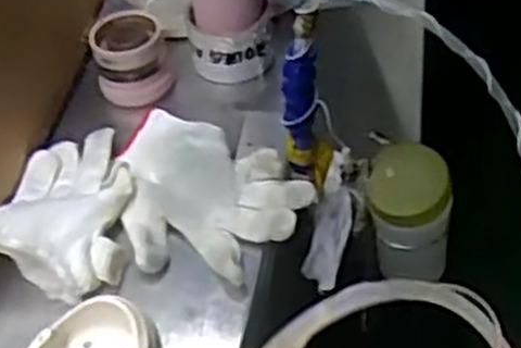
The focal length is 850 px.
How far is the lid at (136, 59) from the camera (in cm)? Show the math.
Endpoints: (118, 11), (142, 107)
True span ≈ 9.3 cm
Span in pixels = √((142 - 118)² + (107 - 11)²) = 99 px
Distance from the camera = focal length × true span / span in pixels = 850 × 9.3 / 99 = 79.8 cm
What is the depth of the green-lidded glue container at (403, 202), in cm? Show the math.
Endpoints: (410, 141), (401, 278)
True span ≈ 12.4 cm
Span in pixels = √((410 - 401)² + (278 - 141)²) = 137 px
Distance from the camera = focal length × true span / span in pixels = 850 × 12.4 / 137 = 76.9 cm
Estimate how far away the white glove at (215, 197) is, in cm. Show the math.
Endpoints: (130, 201), (314, 201)
True span ≈ 14.7 cm
Span in pixels = 314 - 130 = 184 px
Distance from the camera = focal length × true span / span in pixels = 850 × 14.7 / 184 = 67.9 cm
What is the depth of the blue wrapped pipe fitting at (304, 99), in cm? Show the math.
Endpoints: (299, 10), (319, 190)
True span ≈ 13.9 cm
Span in pixels = √((319 - 299)² + (190 - 10)²) = 181 px
Distance from the camera = focal length × true span / span in pixels = 850 × 13.9 / 181 = 65.3 cm
